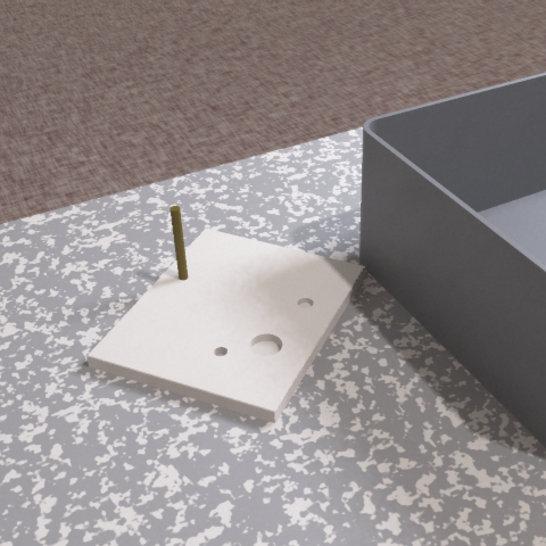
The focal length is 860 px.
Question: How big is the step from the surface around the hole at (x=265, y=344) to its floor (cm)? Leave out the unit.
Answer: 0.5

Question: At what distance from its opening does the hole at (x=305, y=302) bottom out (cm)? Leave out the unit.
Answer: 0.4

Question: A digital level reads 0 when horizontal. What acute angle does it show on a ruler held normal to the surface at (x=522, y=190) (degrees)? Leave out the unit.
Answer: 1

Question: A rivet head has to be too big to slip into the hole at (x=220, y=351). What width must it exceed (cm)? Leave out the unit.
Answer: 0.8

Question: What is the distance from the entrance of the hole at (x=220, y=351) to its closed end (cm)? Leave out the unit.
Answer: 0.5

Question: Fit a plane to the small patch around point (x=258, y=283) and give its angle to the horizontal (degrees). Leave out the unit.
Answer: 0

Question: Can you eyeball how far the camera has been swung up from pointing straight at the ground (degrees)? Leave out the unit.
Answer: 53

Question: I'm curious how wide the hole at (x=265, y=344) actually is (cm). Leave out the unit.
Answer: 1.8

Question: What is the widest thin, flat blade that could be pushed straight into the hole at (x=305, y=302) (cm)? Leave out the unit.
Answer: 0.9

